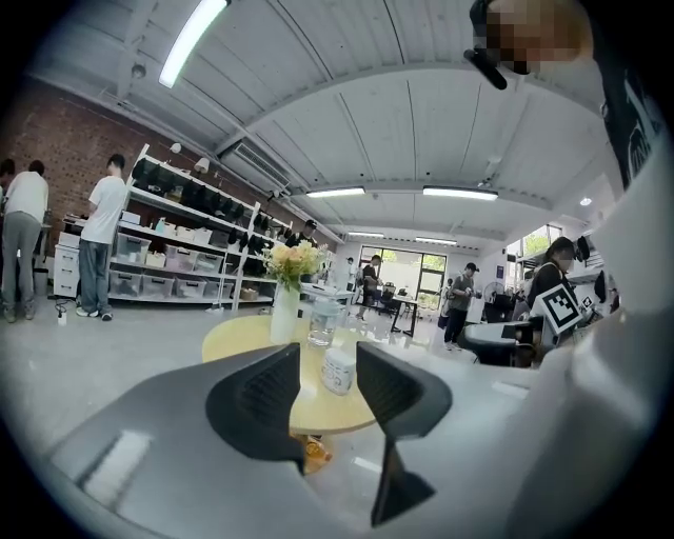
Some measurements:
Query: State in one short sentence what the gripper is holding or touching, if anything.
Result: The gripper does not appear to be holding anything; its jaws are open.
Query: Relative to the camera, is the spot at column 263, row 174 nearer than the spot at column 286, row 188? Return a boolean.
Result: True
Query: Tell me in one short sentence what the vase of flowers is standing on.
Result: The vase of flowers is standing on a round, light yellow table.
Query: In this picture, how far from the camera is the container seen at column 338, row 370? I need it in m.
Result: 0.27 metres.
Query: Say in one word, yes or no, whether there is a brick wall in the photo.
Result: Yes
